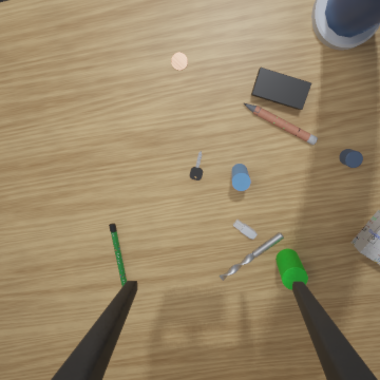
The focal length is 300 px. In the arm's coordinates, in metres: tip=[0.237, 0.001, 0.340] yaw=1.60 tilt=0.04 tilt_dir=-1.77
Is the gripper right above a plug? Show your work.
Plug: pixel (245, 229)
Going straight down, the gripper lands at: (223, 172)
Error right in the picture ≈ 0.035 m
Error up in the picture ≈ -0.090 m
Picture right, in the arm's axes = (cos(yaw), sin(yaw)) = (cos(1.60), sin(1.60)) = (-0.029, 1.000)
Picture up, in the arm's axes = (-sin(yaw), cos(yaw)) = (-1.000, -0.029)
Move = error right · picture right + error up · picture up = 0.035 · (-0.029, 1.000) + (-0.090) · (-1.000, -0.029) = (0.089, 0.038) m
New position = tip + move = (0.237, 0.001) + (0.089, 0.038) = (0.326, 0.039) m
Length of the move = √(0.089² + 0.038²) = 0.097 m
Lined up (within 0.02 m)? 0.097 ≥ 0.02, so no
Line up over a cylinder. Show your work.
Cylinder: pixel (240, 178)
Going straight down, the gripper lands at: (223, 172)
Error right in the picture ≈ 0.023 m
Error up in the picture ≈ 0.007 m
Picture right, in the arm's axes = (cos(yaw), sin(yaw)) = (cos(1.60), sin(1.60)) = (-0.029, 1.000)
Picture up, in the arm's axes = (-sin(yaw), cos(yaw)) = (-1.000, -0.029)
Move = error right · picture right + error up · picture up = 0.023 · (-0.029, 1.000) + 0.007 · (-1.000, -0.029) = (-0.008, 0.023) m
New position = tip + move = (0.237, 0.001) + (-0.008, 0.023) = (0.229, 0.024) m
Length of the move = √((-0.008)² + 0.023²) = 0.024 m
Already lined up (within 0.02 m)? 0.024 ≥ 0.02, so no
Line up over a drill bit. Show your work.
Drill bit: pixel (255, 255)
Going straight down, the gripper lands at: (223, 172)
Error right in the picture ≈ 0.052 m
Error up in the picture ≈ -0.135 m
Picture right, in the arm's axes = (cos(yaw), sin(yaw)) = (cos(1.60), sin(1.60)) = (-0.029, 1.000)
Picture up, in the arm's axes = (-sin(yaw), cos(yaw)) = (-1.000, -0.029)
Move = error right · picture right + error up · picture up = 0.052 · (-0.029, 1.000) + (-0.135) · (-1.000, -0.029) = (0.133, 0.056) m
New position = tip + move = (0.237, 0.001) + (0.133, 0.056) = (0.370, 0.057) m
Length of the move = √(0.133² + 0.056²) = 0.144 m
Already lined up (within 0.02 m)? 0.144 ≥ 0.02, so no
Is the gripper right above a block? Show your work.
Block: pixel (281, 89)
Going straight down, the gripper lands at: (223, 172)
Error right in the picture ≈ 0.079 m
Error up in the picture ≈ 0.123 m
Picture right, in the arm's axes = (cos(yaw), sin(yaw)) = (cos(1.60), sin(1.60)) = (-0.029, 1.000)
Picture up, in the arm's axes = (-sin(yaw), cos(yaw)) = (-1.000, -0.029)
Move = error right · picture right + error up · picture up = 0.079 · (-0.029, 1.000) + 0.123 · (-1.000, -0.029) = (-0.125, 0.075) m
New position = tip + move = (0.237, 0.001) + (-0.125, 0.075) = (0.112, 0.076) m
Length of the move = √((-0.125)² + 0.075²) = 0.146 m
Lined up (within 0.02 m)? 0.146 ≥ 0.02, so no
